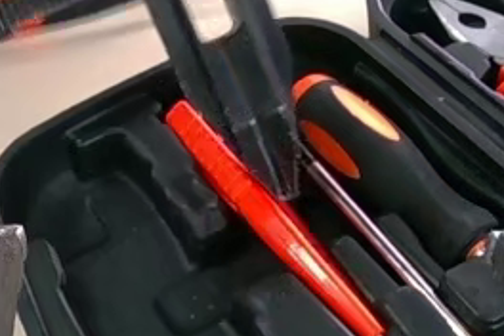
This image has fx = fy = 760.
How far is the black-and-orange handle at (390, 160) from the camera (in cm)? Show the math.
True size ≈ 2.3 cm
Edges: (358, 195), (410, 139)
Apparent size = √((410 - 358)² + (195 - 139)²) = 76 px
Distance = focal length × true size / apparent size = 760 × 2.3 / 76 = 23.0 cm
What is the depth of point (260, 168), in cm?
22.4
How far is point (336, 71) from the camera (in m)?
0.261
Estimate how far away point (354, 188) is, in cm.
23.3
